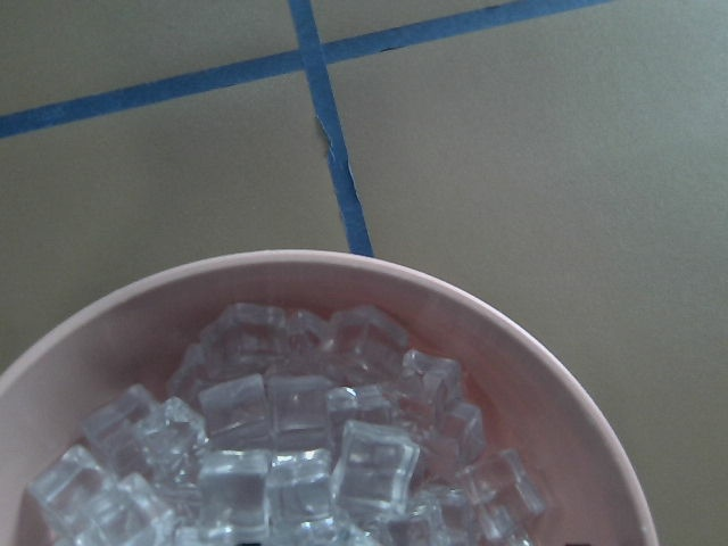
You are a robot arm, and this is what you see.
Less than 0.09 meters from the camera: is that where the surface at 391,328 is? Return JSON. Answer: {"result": false}
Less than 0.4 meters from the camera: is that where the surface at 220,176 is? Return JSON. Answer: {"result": true}
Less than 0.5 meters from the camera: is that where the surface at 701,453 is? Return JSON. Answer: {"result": true}
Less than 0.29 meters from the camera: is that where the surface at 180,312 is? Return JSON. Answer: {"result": true}
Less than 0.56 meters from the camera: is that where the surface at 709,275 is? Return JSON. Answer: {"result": true}
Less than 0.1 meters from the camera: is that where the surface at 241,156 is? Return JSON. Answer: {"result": false}
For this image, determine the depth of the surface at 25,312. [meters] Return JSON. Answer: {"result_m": 0.233}
